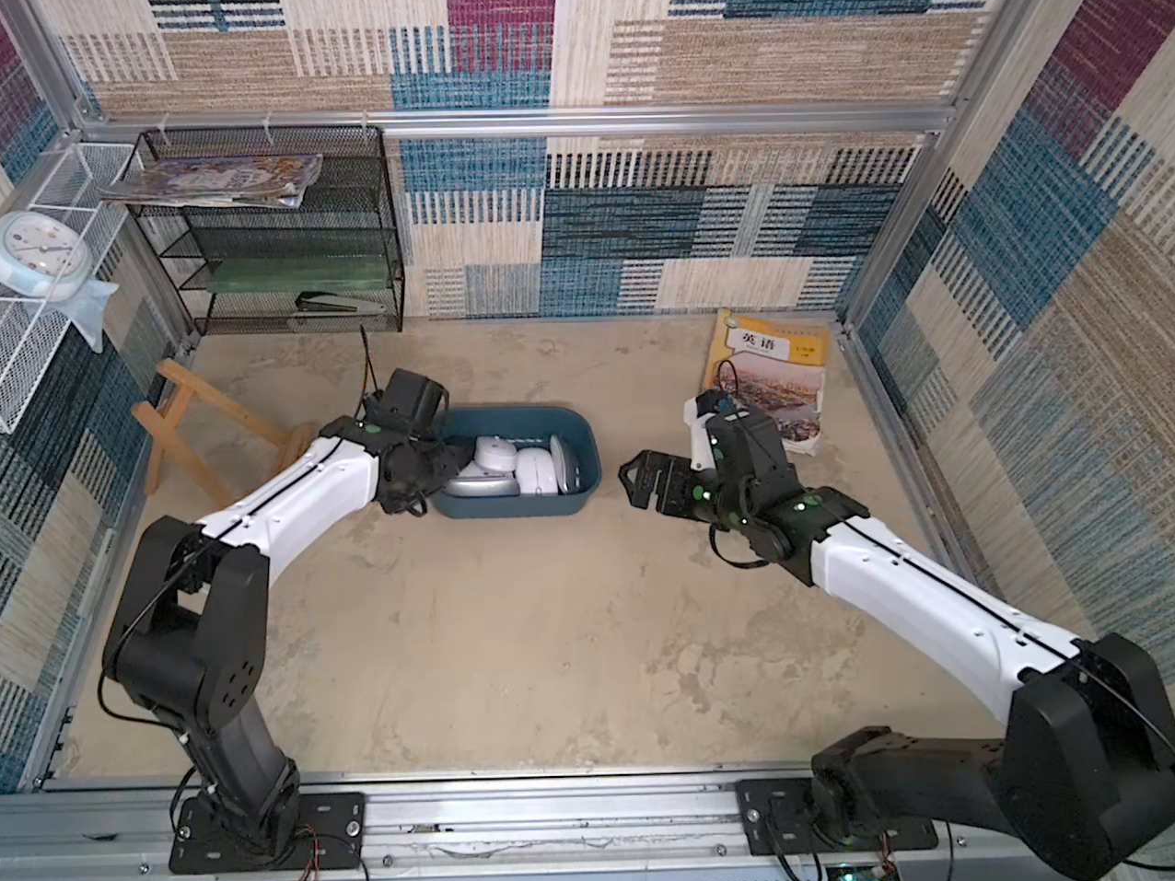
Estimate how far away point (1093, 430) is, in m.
0.772
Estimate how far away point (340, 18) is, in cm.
85.7
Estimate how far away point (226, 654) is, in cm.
46.1
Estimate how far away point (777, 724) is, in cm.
81.8
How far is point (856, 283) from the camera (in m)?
1.198
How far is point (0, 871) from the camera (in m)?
0.725
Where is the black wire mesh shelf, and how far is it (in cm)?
(330, 262), 113.8 cm
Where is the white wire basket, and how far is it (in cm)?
(46, 250), 76.7 cm
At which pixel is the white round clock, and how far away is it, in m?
(38, 252), 0.762 m
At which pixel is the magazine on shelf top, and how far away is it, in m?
(215, 175), 0.918 m
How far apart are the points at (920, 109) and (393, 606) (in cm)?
98.1
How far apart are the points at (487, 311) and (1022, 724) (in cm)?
95.5
